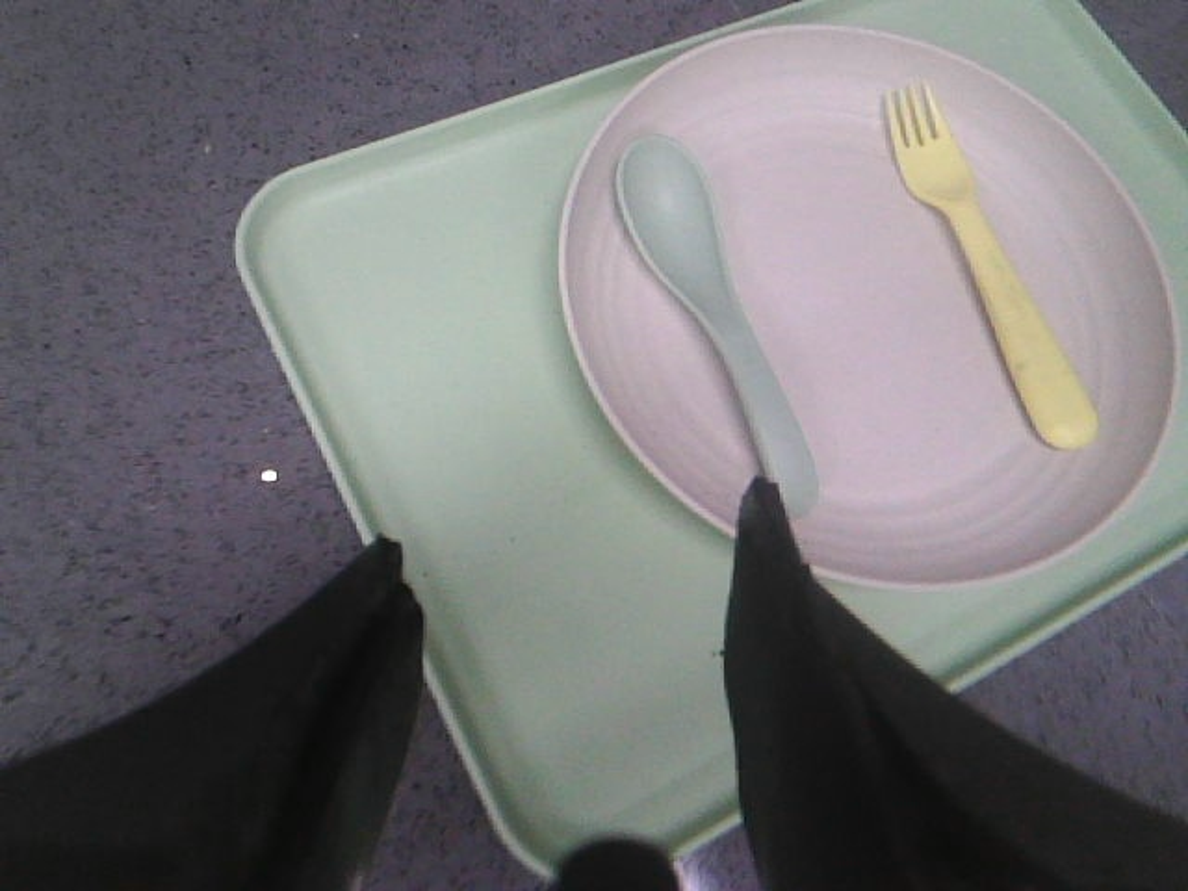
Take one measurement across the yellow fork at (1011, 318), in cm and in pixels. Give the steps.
Real span ≈ 16.2 cm
Edge pixels: (894, 91), (1077, 446)
Apparent span = √((1077 - 894)² + (446 - 91)²) = 399 px
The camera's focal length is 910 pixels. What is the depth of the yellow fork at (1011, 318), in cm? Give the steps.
Distance = focal length · real span / apparent span = 910 · 16.2 / 399 = 36.9 cm
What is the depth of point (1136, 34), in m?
0.425
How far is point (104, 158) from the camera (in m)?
0.338
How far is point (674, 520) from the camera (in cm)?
31.0
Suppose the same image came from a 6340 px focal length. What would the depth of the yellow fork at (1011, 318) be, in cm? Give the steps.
Distance = focal length · real span / apparent span = 6340 · 16.2 / 399 = 257.4 cm
